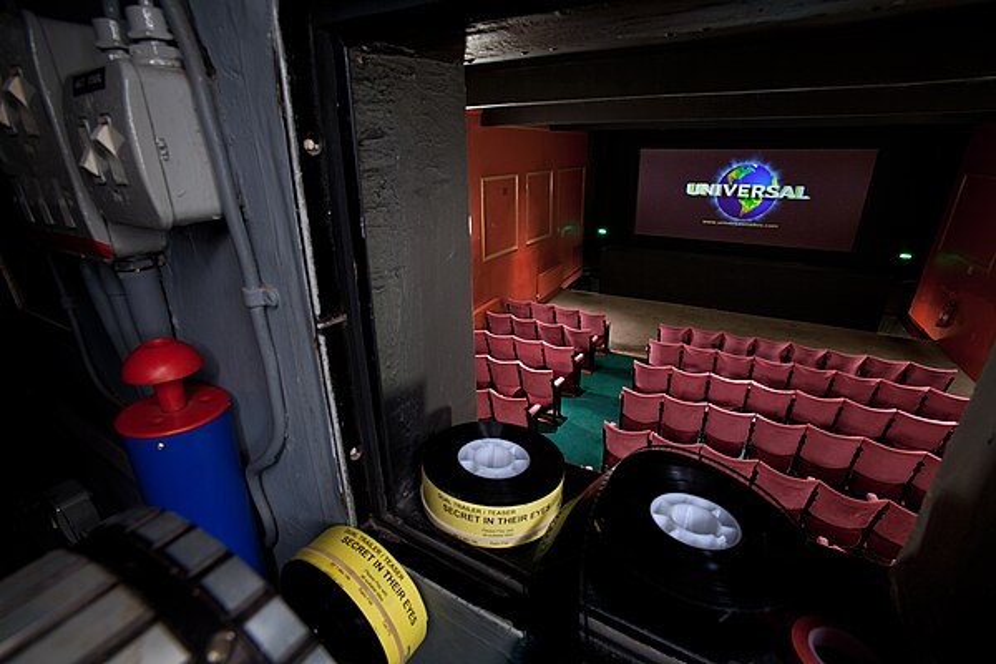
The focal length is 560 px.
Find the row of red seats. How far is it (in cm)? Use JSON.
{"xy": [792, 449], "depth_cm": 473.8}
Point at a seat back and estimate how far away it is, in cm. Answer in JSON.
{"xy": [840, 517], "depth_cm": 390.4}
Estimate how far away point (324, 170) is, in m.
1.617
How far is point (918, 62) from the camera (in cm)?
393.0
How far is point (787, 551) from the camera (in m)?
1.489
